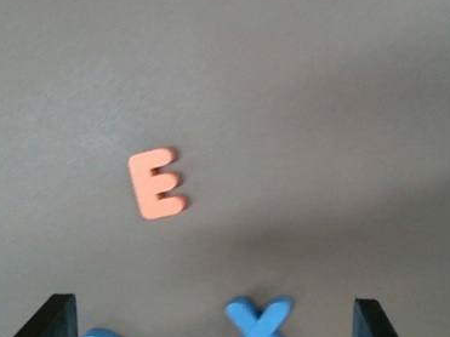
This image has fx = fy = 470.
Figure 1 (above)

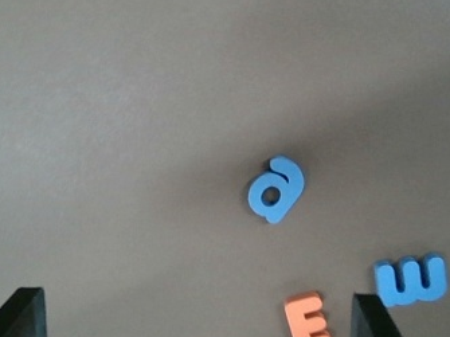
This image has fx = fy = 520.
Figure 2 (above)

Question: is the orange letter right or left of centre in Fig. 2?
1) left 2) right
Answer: 2

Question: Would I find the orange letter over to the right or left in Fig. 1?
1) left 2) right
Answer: 1

